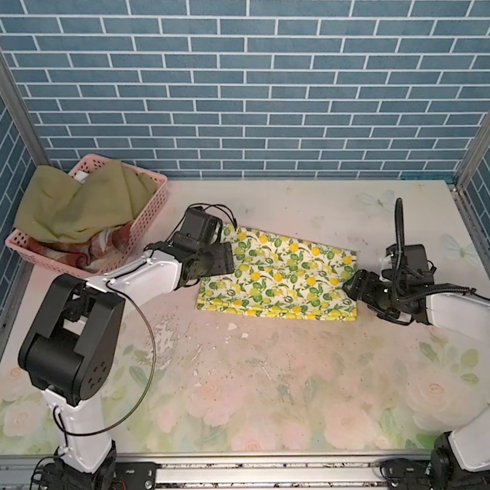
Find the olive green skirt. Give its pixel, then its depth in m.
(53, 205), 1.088 m
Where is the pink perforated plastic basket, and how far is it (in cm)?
(15, 241), 102.0 cm
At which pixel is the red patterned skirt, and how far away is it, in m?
(111, 242), 0.941 m
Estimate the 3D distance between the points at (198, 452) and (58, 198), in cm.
69.8
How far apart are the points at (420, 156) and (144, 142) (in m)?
0.779
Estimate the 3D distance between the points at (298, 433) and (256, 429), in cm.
8.1
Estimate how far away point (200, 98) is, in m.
1.071
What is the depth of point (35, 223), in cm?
101.5
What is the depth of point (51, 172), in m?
1.124
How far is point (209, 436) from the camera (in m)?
0.806
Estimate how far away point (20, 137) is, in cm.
112.0
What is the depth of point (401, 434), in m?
0.814
